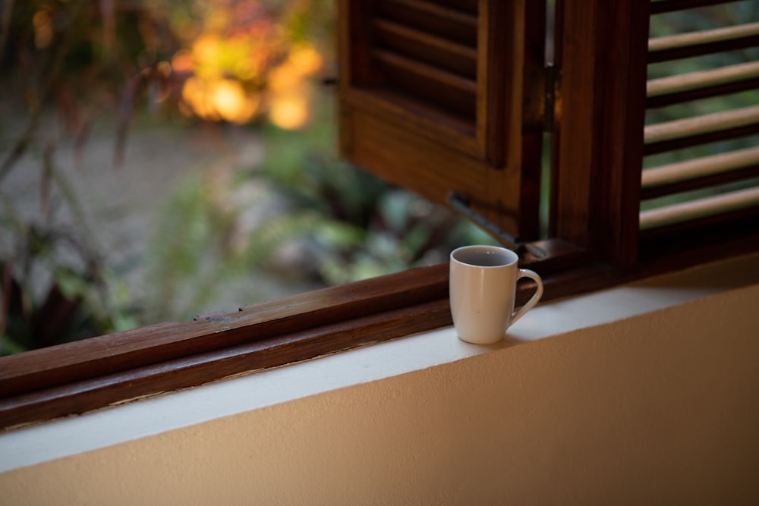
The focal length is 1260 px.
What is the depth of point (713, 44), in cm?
155.3
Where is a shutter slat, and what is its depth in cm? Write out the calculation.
Position in the image: (426, 48)
Endpoints: (373, 27), (476, 66)
Size in pixels = √((476 − 373)² + (66 − 27)²) = 110 px
True size ≈ 15.2 cm
Depth = focal length × true size ÷ size in pixels = 1260 × 15.2 ÷ 110 = 174.1 cm
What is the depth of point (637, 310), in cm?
148.7
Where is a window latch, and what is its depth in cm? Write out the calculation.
Position in the image: (491, 226)
Endpoints: (447, 196), (544, 257)
Size in pixels = √((544 − 447)² + (257 − 196)²) = 115 px
True size ≈ 15.0 cm
Depth = focal length × true size ÷ size in pixels = 1260 × 15.0 ÷ 115 = 164.3 cm
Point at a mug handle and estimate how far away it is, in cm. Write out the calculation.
Position in the image: (534, 296)
Endpoints: (513, 324), (534, 271)
Size in pixels = √((534 − 513)² + (324 − 271)²) = 57 px
True size ≈ 6.3 cm
Depth = focal length × true size ÷ size in pixels = 1260 × 6.3 ÷ 57 = 139.3 cm
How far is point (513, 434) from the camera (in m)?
1.444
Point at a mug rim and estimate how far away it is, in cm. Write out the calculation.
Position in the image: (486, 249)
Endpoints: (451, 253), (518, 256)
Size in pixels = √((518 − 451)² + (256 − 253)²) = 67 px
True size ≈ 7.6 cm
Depth = focal length × true size ÷ size in pixels = 1260 × 7.6 ÷ 67 = 142.9 cm
